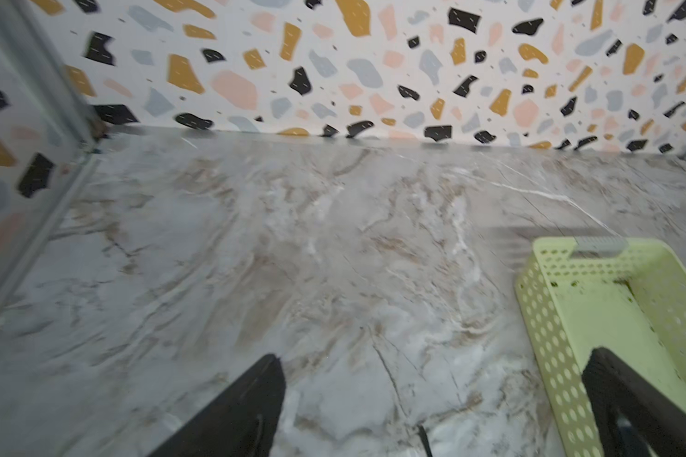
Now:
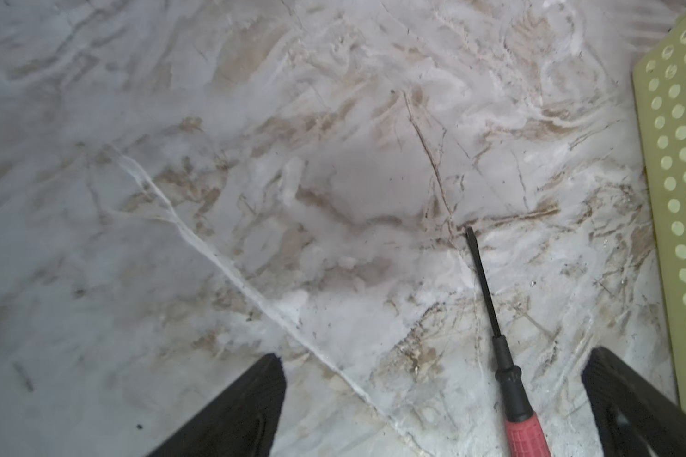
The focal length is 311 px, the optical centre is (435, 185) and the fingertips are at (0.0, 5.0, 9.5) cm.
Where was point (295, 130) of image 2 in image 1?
[294, 369]
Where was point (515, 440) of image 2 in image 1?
out of view
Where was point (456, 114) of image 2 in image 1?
[404, 337]
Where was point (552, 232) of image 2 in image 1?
[480, 418]
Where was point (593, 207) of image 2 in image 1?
[506, 392]
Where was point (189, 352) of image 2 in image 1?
out of view
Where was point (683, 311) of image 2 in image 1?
[572, 448]
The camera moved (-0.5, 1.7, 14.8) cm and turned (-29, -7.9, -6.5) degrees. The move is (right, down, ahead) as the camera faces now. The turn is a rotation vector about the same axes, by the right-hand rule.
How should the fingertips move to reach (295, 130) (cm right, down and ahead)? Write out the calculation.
Match in image 1: (294, 369)
Lens distortion: small
Corrected for the turn = (294, 369) rotated by (29, 7.9, 6.5) degrees = (349, 179)
Parallax in x = 349 - 295 = 54 px
Pixels from centre = 349 - 435 = -86 px
Depth = (focal length × move right - pixels from centre × move ahead) / parallax = (311 × (-0.5) - (-86) × 14.8) / 54 = (-155.5 - (-1272.8)) / 54 = 1117.3 / 54 = 20.7 cm
Right of the camera = (x - centre x) × depth / focal length = (295 - 435) × 20.7 / 311 = -9.3 cm
Down from the camera = (y - centre y) × depth / focal length = (130 - 185) × 20.7 / 311 = -3.7 cm
Offset = (right, down, depth) - fingertips = (-9.3, -3.7, 20.7) - (0.0, 5.0, 9.5) = (-9.3, -8.7, 11.2) cm
Between the fingers? no
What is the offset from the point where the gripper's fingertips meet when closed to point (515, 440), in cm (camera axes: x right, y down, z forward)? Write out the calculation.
Match in image 1: out of view, so can't triangulate
Depth by eye ≈ 17.3 cm
Right of the camera ≈ 4.5 cm
Down from the camera ≈ 13.3 cm
Offset = (right, down, depth) - fingertips = (4.5, 13.3, 17.3) - (0.0, 5.0, 9.5) = (4.5, 8.3, 7.8) cm
Between the fingers? no
